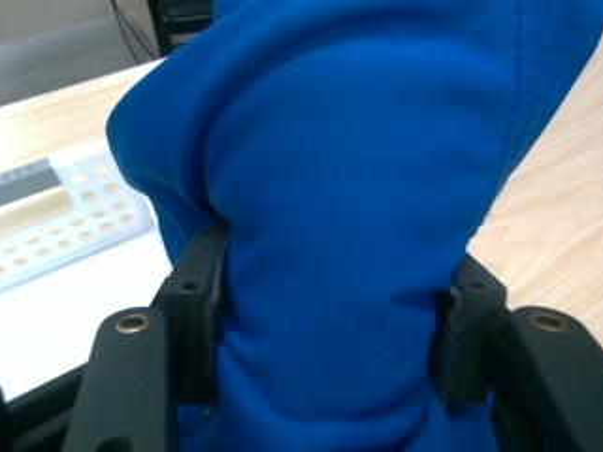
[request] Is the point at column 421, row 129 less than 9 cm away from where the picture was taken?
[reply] Yes
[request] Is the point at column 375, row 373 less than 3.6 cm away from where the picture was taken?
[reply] No
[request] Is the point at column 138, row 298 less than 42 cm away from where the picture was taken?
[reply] Yes
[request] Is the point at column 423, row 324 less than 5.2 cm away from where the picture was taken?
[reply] No
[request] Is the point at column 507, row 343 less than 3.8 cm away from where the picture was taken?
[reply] No
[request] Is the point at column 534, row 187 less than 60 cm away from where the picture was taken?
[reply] Yes
